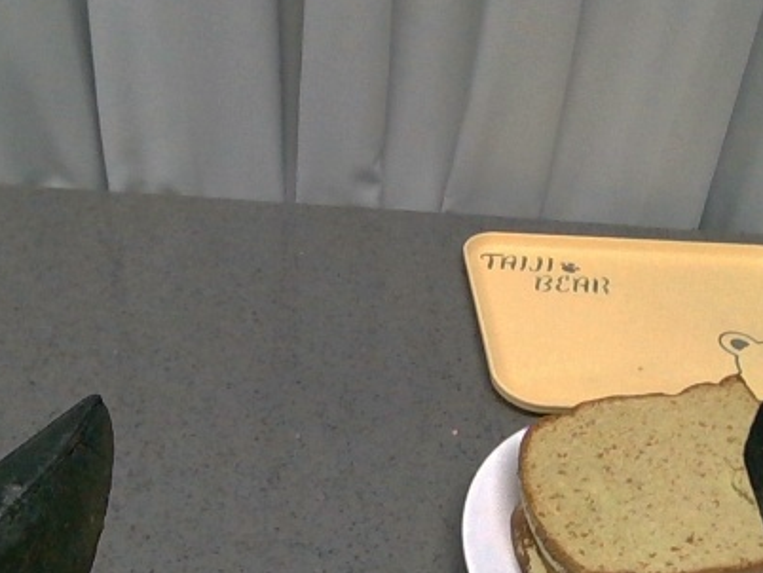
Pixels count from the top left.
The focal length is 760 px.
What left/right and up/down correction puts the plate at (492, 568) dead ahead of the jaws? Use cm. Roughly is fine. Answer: Centering the claw on the plate at (492, 568) means moving it 6 cm to the right and 24 cm down.
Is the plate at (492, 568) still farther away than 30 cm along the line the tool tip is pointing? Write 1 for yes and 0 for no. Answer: 0
